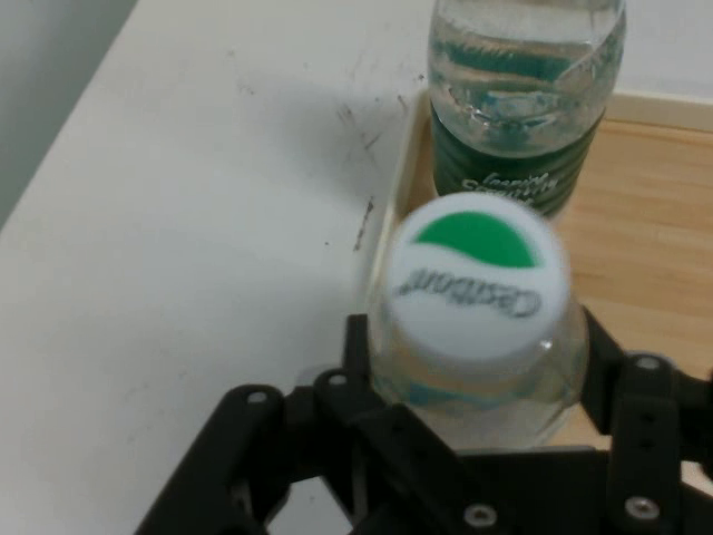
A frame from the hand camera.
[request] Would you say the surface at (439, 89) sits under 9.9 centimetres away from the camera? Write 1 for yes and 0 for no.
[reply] 0
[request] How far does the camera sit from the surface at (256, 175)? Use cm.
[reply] 34.1 centimetres
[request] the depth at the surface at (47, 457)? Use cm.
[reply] 30.5 centimetres
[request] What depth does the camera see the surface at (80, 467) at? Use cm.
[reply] 30.1 centimetres
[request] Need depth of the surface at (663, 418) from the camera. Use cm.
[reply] 11.5 centimetres
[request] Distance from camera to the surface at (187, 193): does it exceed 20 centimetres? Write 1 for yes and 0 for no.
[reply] 1
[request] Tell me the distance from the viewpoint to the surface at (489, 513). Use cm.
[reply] 9.1 centimetres
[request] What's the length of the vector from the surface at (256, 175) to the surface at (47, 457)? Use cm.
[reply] 16.3 centimetres
